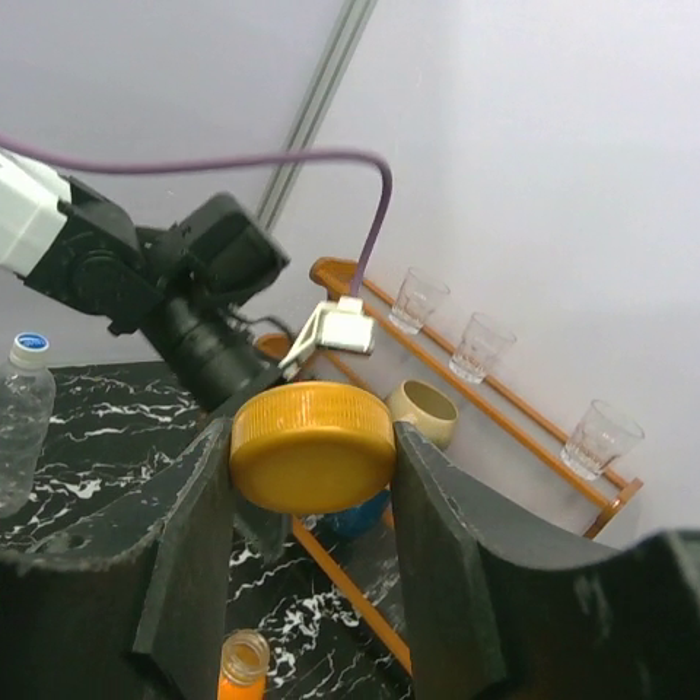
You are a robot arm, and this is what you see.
Which object lies further away from the lens, the small orange bottle at <247, 655> or the orange cap at <311, 441>?
the small orange bottle
Find the true width of the orange cap at <311, 441>. In cm, please.
3.5 cm
How far apart, point to point, are the small orange bottle at <247, 655> and the orange cap at <311, 441> in cm?
42.9 cm
